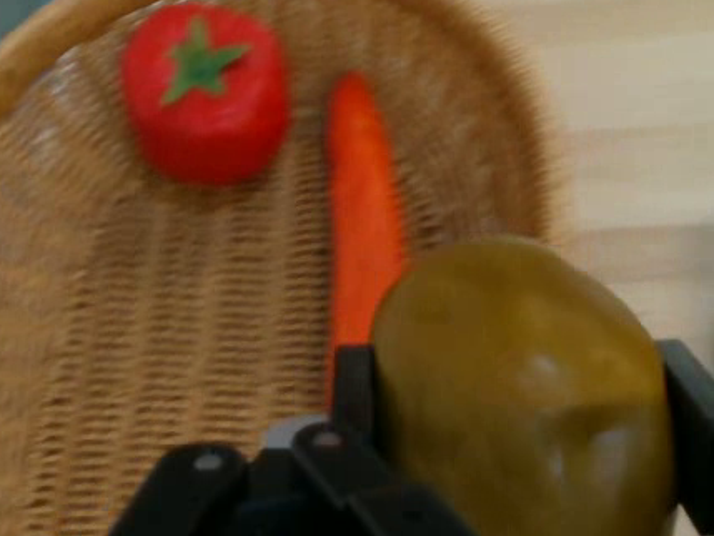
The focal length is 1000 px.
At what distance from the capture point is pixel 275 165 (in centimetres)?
45.1

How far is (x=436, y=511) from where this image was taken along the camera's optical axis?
4.37 inches

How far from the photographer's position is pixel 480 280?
6.78 inches

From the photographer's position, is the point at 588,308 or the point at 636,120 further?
the point at 636,120

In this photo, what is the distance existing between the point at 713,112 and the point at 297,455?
35.9cm

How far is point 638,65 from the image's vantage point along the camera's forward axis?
45.6cm

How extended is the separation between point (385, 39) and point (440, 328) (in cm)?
29.3

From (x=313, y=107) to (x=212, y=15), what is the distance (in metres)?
0.071

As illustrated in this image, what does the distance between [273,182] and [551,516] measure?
0.315 meters

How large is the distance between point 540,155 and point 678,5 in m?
0.150

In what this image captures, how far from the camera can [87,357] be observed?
16.94 inches

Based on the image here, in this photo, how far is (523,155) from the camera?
1.244 ft

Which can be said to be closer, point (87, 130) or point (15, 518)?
point (15, 518)

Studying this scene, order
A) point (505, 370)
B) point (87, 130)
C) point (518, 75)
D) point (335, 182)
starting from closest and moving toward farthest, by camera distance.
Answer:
point (505, 370), point (518, 75), point (335, 182), point (87, 130)

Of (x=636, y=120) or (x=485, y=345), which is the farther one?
(x=636, y=120)

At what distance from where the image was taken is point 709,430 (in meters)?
0.152

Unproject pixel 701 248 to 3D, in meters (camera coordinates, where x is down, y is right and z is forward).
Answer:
(-0.008, 0.140, 0.419)

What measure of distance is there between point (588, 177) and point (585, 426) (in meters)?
0.301

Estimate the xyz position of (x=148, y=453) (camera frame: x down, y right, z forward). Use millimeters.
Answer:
(75, -84, 409)

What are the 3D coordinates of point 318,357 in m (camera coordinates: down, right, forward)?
(0.037, -0.016, 0.416)

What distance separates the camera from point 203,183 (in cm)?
43.6

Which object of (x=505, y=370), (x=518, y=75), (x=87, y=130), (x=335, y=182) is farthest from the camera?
(x=87, y=130)

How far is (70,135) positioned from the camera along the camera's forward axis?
44.8 centimetres
